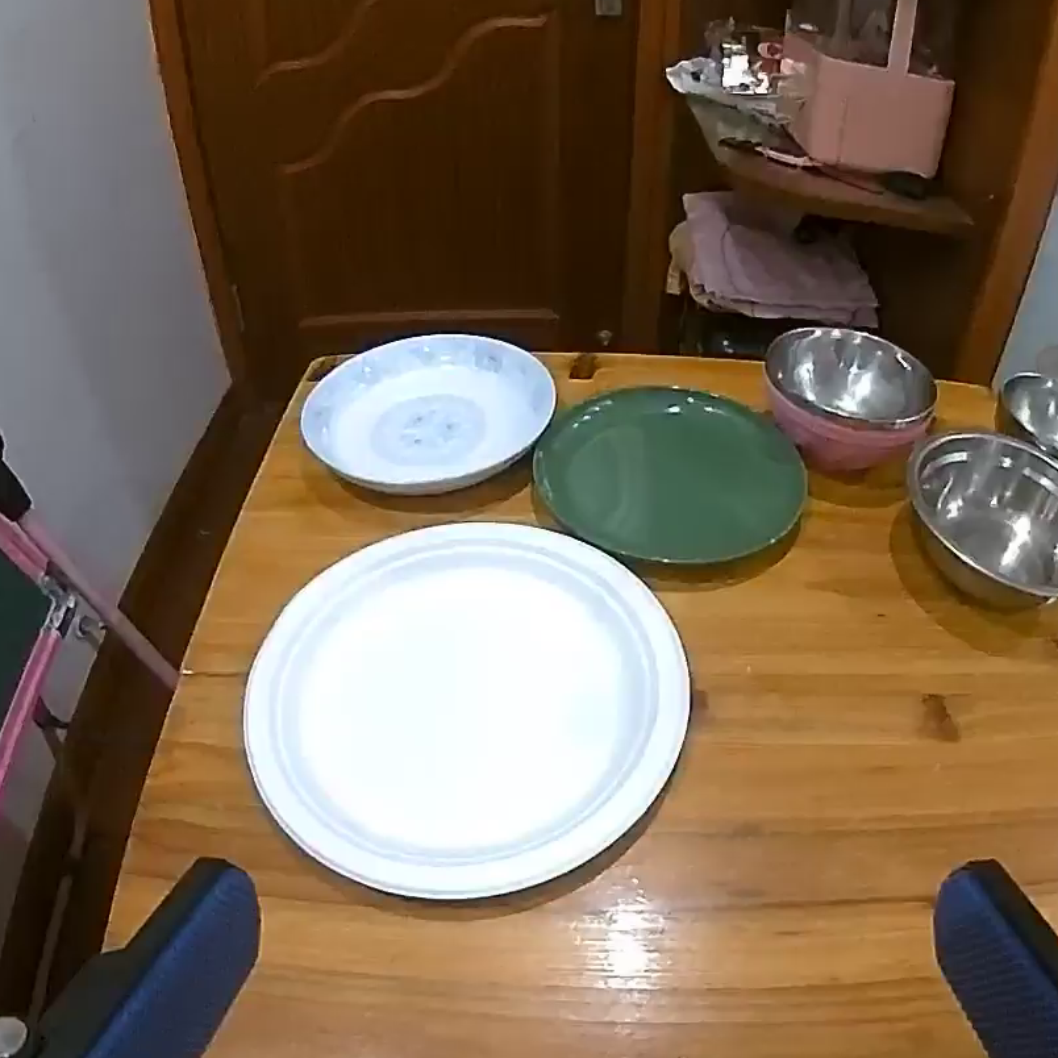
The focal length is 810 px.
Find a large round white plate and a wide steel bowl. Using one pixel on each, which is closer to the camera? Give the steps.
Large round white plate: pixel (466, 708), depth ~ 42.1 cm
Wide steel bowl: pixel (1012, 520), depth ~ 50.1 cm
Comparison: 42.1 < 50.1
Closer: large round white plate
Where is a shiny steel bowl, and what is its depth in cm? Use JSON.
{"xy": [852, 379], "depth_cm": 54.5}
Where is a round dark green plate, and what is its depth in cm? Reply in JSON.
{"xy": [670, 474], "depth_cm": 52.9}
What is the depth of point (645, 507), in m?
0.51
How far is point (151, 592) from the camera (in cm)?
131.8
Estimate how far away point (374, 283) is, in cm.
148.9
